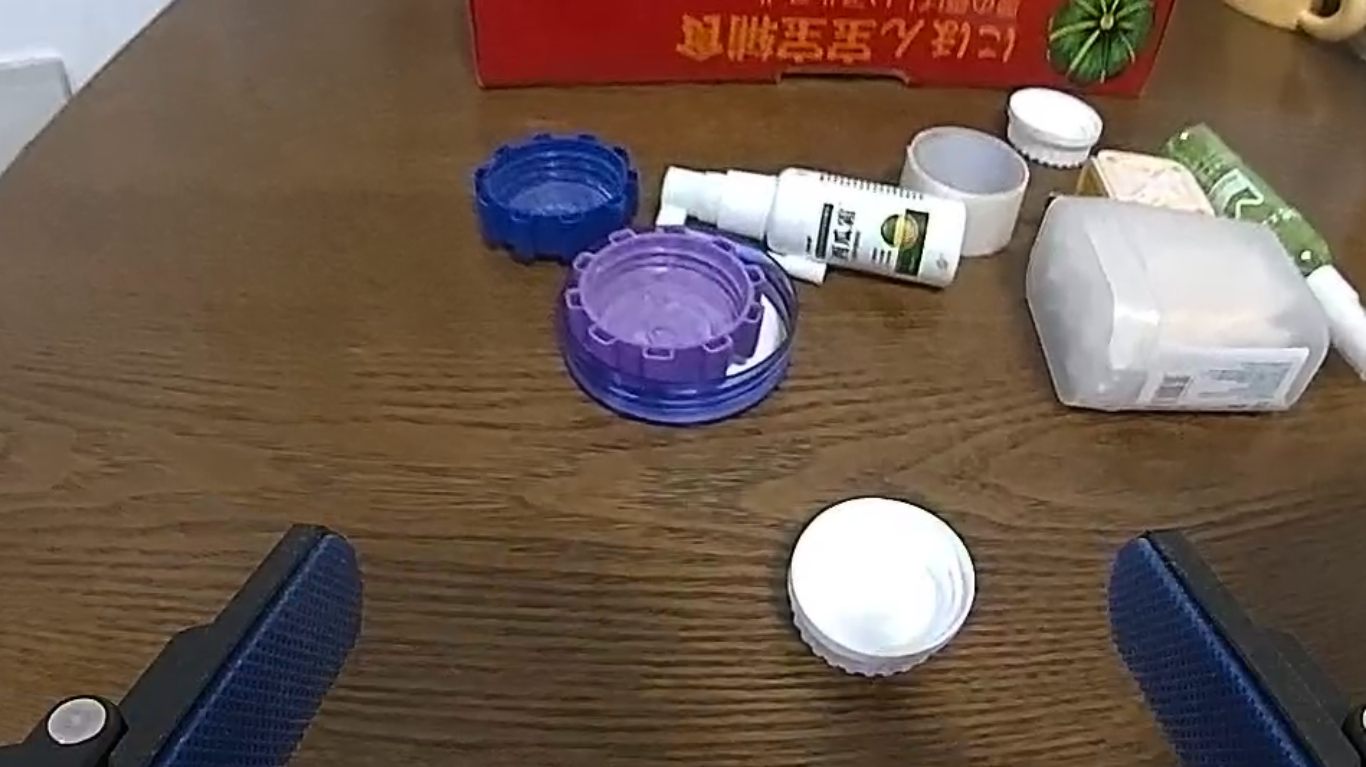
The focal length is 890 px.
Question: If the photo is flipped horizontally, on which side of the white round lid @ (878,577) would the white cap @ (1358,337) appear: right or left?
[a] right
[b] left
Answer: [b]

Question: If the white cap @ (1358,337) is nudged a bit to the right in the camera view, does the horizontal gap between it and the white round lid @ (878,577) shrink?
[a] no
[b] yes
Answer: [a]

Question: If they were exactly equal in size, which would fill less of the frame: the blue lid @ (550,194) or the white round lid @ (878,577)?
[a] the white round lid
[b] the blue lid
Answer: [b]

